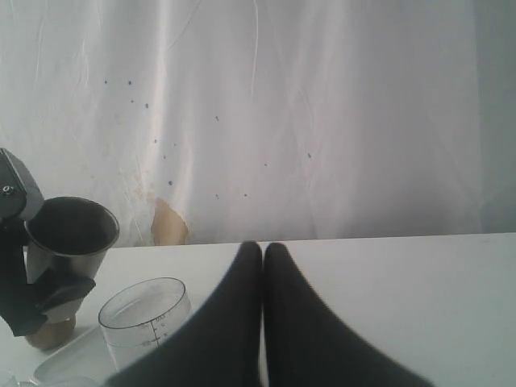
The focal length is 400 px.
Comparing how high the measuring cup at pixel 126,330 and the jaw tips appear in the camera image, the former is lower.
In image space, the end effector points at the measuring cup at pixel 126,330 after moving down.
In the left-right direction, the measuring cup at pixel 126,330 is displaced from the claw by 13.4 centimetres left.
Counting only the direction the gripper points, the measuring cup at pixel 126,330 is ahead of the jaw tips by 23.3 centimetres.
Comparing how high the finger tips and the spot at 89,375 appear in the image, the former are higher.
